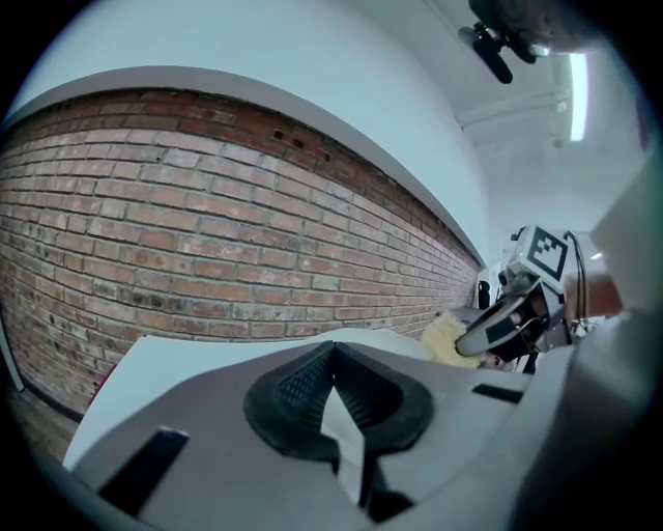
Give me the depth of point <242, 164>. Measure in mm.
The camera is 400 millimetres from point <242, 164>.
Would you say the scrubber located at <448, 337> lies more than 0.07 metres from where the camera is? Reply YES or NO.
YES
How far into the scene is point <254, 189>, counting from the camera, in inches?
Looks like 16.9 inches.
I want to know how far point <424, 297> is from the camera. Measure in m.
About 1.037 metres from the camera.
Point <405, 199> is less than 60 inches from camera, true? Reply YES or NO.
YES
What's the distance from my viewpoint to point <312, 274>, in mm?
That's 557 millimetres.
